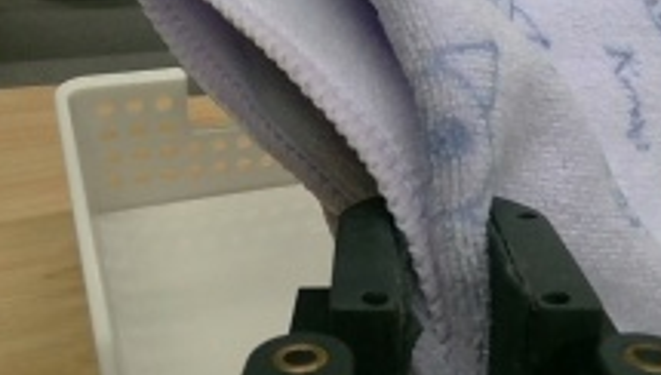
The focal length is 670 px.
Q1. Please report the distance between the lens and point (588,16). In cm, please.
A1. 16.4 centimetres

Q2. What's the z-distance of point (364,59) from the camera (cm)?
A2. 9.9 centimetres

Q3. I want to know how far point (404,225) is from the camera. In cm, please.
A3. 9.5 centimetres

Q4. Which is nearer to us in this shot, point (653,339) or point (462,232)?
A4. Point (653,339)

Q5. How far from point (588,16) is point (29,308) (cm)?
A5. 28.9 centimetres

